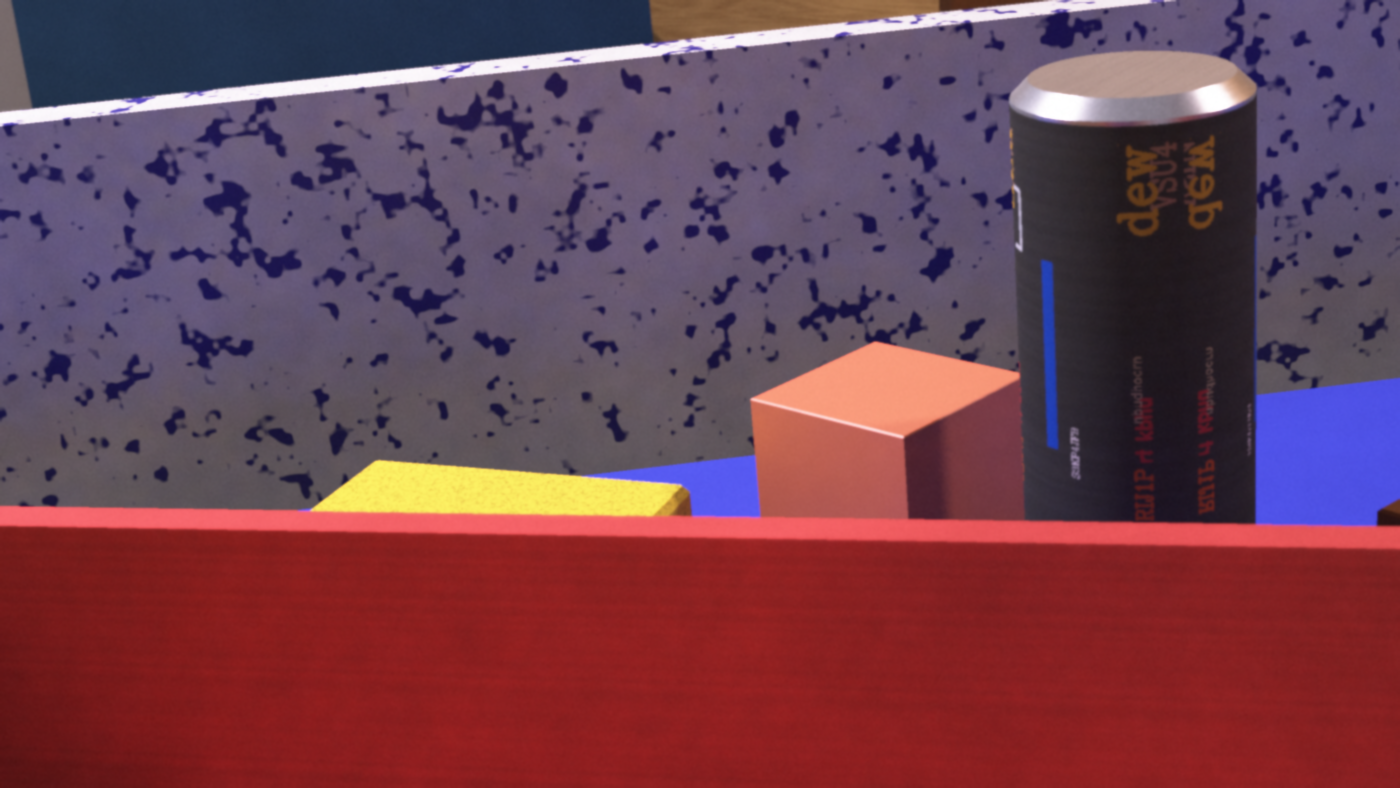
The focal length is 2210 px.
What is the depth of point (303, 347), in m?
0.708
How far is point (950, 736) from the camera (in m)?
0.417
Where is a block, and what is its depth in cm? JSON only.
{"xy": [891, 440], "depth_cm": 52.4}
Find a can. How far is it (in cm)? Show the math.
Pixel: (1136, 288)
Endpoints: (1016, 288), (1256, 288)
Size in pixels = 1256 - 1016 = 240 px
True size ≈ 5.2 cm
Depth = focal length · true size / size in pixels = 2210 · 5.2 / 240 = 47.9 cm
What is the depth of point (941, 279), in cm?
72.3
